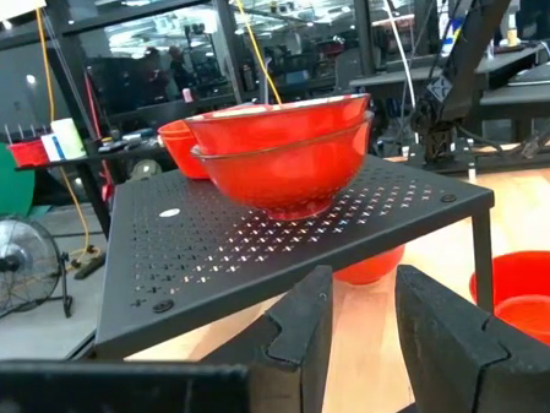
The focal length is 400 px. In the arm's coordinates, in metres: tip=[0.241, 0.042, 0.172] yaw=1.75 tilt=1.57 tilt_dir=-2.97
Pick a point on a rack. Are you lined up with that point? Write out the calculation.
Rack: pixel (290, 229)
Going straight down, the gripper lands: below the picture
Gap right in the picture ≈ -0.041 m
Gap up in the picture ≈ 0.134 m
Picture right, in the arm's axes = (cos(yaw), sin(yaw)) = (cos(1.75), sin(1.75)) = (-0.178, 0.984)
Picture up, in the arm's axes = (-sin(yaw), cos(yaw)) = (-0.984, -0.178)
Move = gap right · picture right + gap up · picture up = -0.041 · (-0.178, 0.984) + 0.134 · (-0.984, -0.178) = (-0.125, -0.064) m
Goal = tip + move = (0.241, 0.042) + (-0.125, -0.064) = (0.116, -0.022) m
Length of the move = √((-0.125)² + (-0.064)²) = 0.140 m
Lined up (within 0.02 m)? 0.140 ≥ 0.02, so no
